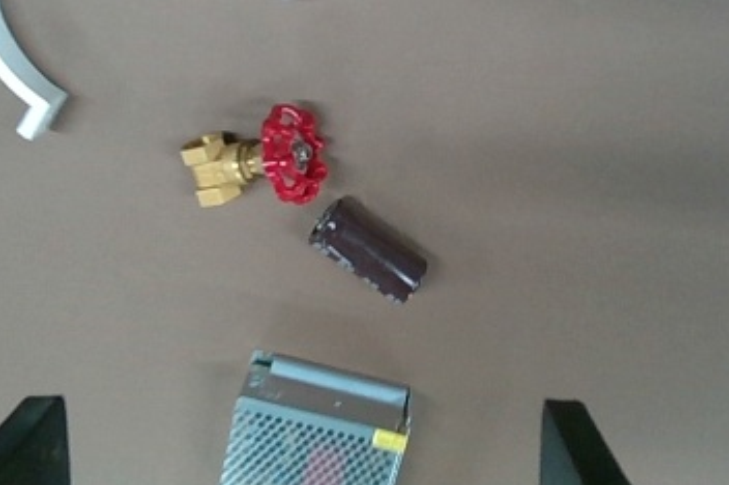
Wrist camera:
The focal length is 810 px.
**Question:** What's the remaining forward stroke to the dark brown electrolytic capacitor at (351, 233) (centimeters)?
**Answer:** ~26.9 centimeters

